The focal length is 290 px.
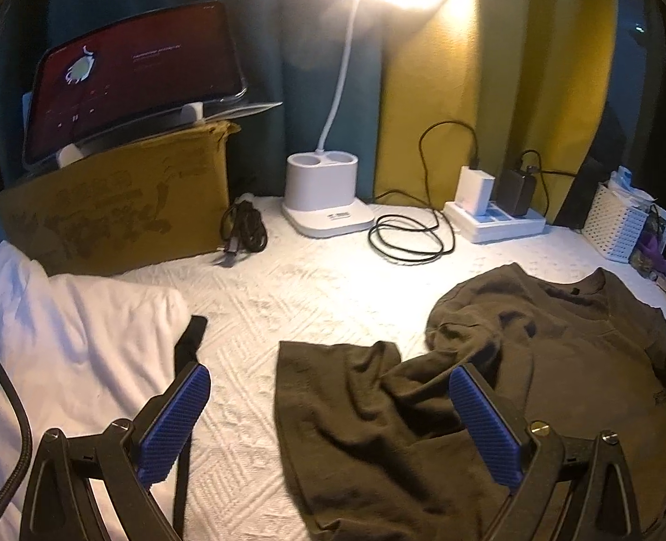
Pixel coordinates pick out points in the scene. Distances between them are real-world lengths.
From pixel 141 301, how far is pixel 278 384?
0.119m

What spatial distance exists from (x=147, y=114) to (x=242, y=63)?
12.3 cm

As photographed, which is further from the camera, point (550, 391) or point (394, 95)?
point (394, 95)

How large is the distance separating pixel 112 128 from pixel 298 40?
21.7 cm

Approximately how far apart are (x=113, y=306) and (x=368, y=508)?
21.8 centimetres

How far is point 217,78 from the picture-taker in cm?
22.7

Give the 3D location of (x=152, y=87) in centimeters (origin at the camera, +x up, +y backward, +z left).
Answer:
(18.4, -19.8, 17.6)

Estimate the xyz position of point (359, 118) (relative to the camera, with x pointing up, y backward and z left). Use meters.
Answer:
(0.191, -0.324, -0.033)

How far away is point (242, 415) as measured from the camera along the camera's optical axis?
0.517 ft

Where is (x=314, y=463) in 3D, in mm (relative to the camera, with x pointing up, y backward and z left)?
(-107, -134, 10)

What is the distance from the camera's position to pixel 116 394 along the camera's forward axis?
129 mm

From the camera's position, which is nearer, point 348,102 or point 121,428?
point 121,428

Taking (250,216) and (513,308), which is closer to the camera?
(513,308)

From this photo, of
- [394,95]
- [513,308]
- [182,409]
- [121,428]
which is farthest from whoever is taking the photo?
[394,95]

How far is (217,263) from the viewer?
0.273 m

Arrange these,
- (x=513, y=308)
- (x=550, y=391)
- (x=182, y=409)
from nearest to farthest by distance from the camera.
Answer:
(x=182, y=409) → (x=550, y=391) → (x=513, y=308)

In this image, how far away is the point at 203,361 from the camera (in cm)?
18.6

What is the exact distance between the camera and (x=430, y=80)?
27.8 cm

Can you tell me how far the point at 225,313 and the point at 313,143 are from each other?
0.793ft

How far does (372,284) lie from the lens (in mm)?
267

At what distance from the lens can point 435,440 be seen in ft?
0.463

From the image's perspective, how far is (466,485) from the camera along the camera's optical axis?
0.116m

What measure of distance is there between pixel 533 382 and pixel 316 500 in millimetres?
185
